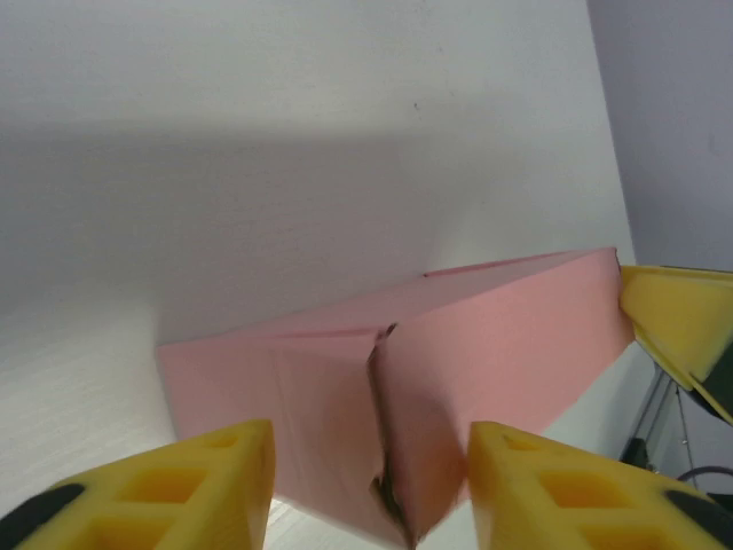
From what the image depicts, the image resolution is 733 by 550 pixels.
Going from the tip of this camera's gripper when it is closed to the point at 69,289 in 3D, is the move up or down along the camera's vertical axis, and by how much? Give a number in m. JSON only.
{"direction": "up", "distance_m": 0.030}

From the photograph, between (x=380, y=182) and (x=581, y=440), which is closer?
(x=380, y=182)

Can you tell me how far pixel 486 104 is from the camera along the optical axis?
0.32 m

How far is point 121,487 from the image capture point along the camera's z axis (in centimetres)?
6.6

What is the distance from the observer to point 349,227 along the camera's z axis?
21.8 cm

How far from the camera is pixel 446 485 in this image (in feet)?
0.29

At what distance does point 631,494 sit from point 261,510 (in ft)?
0.21

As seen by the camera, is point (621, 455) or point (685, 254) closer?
point (621, 455)

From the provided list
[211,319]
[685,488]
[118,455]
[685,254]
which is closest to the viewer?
[685,488]

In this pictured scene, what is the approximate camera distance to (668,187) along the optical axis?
0.55m

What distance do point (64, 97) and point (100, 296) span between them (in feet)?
0.20

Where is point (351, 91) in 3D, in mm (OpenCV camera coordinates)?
(-6, -93, 227)

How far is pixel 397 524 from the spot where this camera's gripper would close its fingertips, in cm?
1.6

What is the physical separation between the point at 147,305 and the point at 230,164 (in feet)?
0.21

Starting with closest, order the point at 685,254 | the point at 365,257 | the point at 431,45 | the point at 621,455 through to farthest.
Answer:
the point at 365,257 → the point at 431,45 → the point at 621,455 → the point at 685,254

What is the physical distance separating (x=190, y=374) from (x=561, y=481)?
4.21 inches

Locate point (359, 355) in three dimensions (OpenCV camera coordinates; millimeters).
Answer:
(-1, 15, 82)

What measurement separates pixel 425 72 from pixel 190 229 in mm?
186

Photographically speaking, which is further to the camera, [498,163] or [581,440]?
[581,440]

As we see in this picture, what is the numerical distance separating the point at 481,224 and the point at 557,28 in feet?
0.90

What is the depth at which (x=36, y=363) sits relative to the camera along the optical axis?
126 millimetres

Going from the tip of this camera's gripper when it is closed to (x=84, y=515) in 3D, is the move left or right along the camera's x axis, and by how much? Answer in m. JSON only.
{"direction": "left", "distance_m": 0.038}

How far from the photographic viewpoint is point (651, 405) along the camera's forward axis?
0.53 metres

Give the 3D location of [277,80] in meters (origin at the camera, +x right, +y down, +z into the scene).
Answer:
(-0.037, -0.085, 0.195)

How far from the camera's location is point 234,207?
17.5 centimetres

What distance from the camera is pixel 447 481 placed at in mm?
89

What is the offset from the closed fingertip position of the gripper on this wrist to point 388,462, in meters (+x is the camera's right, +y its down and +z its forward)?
(0.003, -0.001, -0.012)
